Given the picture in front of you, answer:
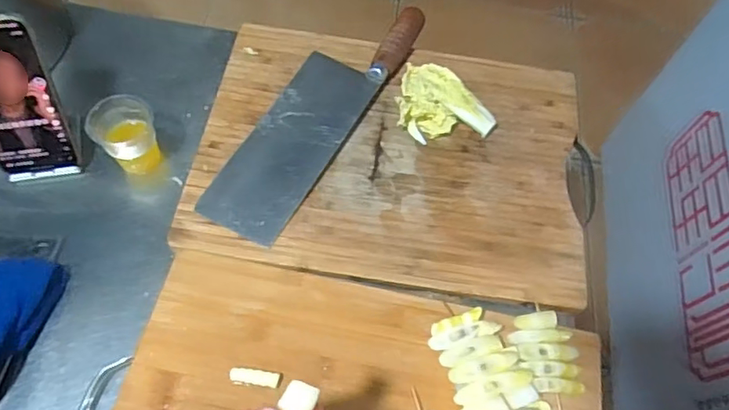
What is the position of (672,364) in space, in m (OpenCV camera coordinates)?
(0.587, 0.304, 1.052)

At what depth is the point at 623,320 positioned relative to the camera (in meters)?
1.250

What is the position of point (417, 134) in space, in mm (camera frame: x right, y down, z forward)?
(58, -77, 602)

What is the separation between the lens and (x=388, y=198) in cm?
56.4

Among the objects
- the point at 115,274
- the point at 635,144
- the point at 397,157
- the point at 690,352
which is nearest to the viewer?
the point at 115,274

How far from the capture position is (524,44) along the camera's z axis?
197.7 cm

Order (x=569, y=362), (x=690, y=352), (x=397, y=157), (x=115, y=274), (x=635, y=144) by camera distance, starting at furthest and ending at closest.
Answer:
1. (x=635, y=144)
2. (x=690, y=352)
3. (x=397, y=157)
4. (x=115, y=274)
5. (x=569, y=362)

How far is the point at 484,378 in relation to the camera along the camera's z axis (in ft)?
1.445

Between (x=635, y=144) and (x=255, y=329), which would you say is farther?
(x=635, y=144)

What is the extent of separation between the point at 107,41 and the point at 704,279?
104.9cm

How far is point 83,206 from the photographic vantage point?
0.568m

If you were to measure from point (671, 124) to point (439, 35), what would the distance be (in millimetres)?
1009

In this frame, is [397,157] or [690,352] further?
[690,352]

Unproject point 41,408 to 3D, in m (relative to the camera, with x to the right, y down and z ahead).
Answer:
(-0.272, 0.171, 0.464)

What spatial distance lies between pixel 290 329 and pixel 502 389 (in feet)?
0.600

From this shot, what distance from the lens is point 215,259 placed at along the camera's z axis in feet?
1.694

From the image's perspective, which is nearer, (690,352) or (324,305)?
(324,305)

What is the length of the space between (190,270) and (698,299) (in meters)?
0.935

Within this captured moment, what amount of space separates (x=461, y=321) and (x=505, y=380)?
6.3cm

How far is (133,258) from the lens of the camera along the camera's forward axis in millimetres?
538

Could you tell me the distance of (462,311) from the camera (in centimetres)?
49.9

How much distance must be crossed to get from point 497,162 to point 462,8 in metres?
1.640

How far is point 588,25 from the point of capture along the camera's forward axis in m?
1.980
